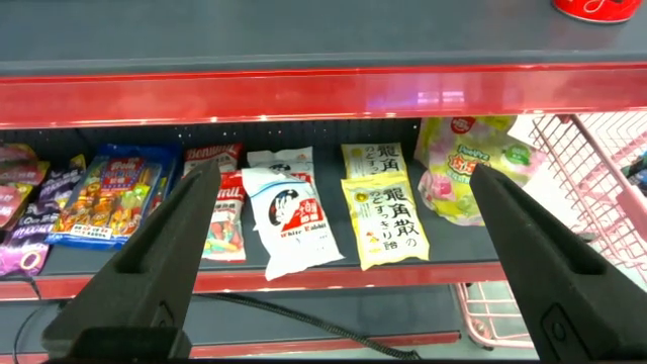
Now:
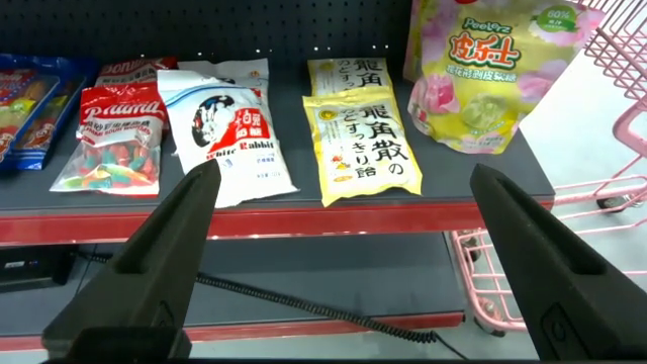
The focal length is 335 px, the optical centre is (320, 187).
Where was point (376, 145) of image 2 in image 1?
[397, 223]
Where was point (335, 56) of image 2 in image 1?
[362, 140]
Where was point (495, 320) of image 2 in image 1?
[485, 338]
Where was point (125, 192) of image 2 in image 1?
[222, 258]
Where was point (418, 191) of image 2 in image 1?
[426, 258]
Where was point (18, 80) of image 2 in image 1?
[133, 168]
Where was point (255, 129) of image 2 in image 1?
[313, 215]
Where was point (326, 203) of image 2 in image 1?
[364, 268]
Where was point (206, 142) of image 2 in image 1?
[278, 222]
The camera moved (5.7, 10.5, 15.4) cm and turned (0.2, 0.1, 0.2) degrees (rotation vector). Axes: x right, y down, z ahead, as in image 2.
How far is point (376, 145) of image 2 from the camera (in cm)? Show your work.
In image 1: (397, 223)
Lens distortion: small
With the camera's turn undone = (397, 223) rotated by (-0.2, -0.1, -0.2) degrees = (397, 224)
Parallax in y = 224 - 145 = 79 px
Pixels from centre = 224 - 187 = 37 px
Depth = (focal length · move down - pixels from centre · move ahead) / parallax = (335 · 10.5 - 37 · 15.4) / 79 = (3517.5 - 569.8) / 79 = 2947.7 / 79 = 37.3 cm
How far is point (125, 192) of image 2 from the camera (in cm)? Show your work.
In image 1: (222, 258)
Lens distortion: small
With the camera's turn undone = (222, 258) rotated by (-0.2, -0.1, -0.2) degrees = (222, 260)
Parallax in x = 222 - 125 = 97 px
Pixels from centre = 222 - 320 = -98 px
Depth = (focal length · move right - pixels from centre · move ahead) / parallax = (335 · 5.7 - (-98) · 15.4) / 97 = (1909.5 - (-1509.2)) / 97 = 3418.7 / 97 = 35.2 cm
